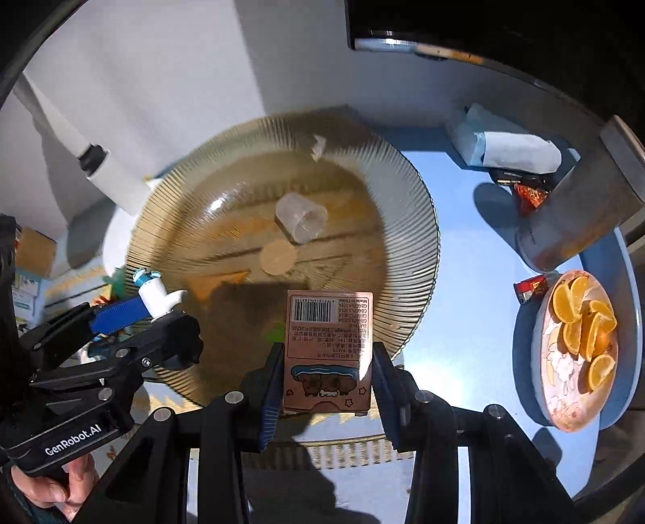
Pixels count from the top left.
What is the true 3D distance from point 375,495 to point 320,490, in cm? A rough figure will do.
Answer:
about 5 centimetres
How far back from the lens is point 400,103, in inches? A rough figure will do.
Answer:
about 10 inches
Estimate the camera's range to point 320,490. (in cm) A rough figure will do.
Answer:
about 17 centimetres
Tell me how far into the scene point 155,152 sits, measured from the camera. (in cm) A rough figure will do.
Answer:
about 26 centimetres
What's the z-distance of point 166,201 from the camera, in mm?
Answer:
about 213 millimetres
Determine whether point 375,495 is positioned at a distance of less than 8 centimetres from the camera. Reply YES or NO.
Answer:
NO
